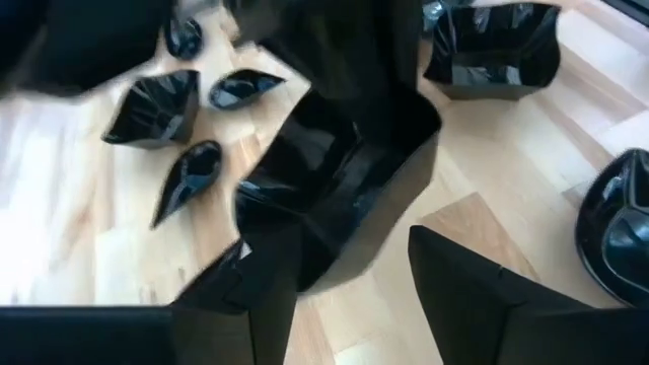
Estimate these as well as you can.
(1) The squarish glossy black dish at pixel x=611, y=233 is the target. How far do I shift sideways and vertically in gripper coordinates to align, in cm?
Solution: 14.7 cm to the right; 3.1 cm down.
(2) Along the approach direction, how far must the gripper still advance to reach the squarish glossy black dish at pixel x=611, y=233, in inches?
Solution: About 2.5 in.
